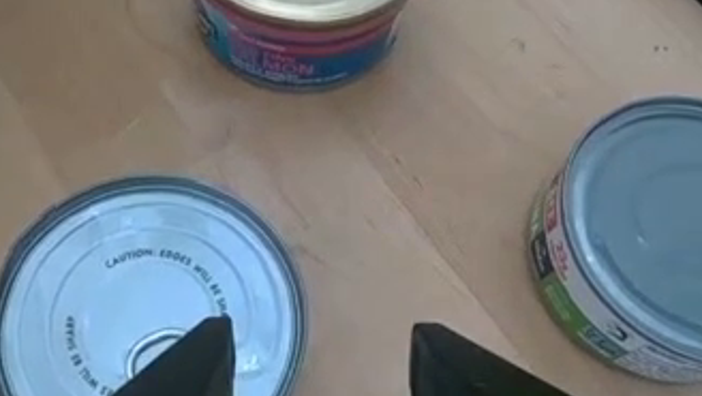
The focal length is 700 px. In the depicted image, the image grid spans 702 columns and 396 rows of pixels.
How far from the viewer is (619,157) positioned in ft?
0.705

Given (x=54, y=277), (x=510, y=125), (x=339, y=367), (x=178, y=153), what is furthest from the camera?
(x=510, y=125)

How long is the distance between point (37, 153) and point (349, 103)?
11.1cm

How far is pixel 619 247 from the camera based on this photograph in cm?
20.3

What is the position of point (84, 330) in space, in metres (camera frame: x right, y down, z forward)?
(-0.070, 0.035, 0.174)

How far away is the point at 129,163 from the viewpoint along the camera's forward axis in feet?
0.754

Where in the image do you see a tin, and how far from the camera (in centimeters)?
(138, 315), 17.8 centimeters

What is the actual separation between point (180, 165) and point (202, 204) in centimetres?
4.5

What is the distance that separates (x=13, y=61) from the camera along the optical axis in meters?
0.240

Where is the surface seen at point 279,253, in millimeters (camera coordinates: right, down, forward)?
(-20, 16, 191)

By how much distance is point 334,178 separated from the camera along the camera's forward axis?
0.782 feet

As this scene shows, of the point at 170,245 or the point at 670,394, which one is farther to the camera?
the point at 670,394

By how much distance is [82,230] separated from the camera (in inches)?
7.25

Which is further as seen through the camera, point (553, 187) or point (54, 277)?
point (553, 187)

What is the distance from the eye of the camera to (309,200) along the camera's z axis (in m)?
0.234

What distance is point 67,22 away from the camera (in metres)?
0.251

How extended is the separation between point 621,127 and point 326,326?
0.351 feet

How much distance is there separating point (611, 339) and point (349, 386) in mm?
77
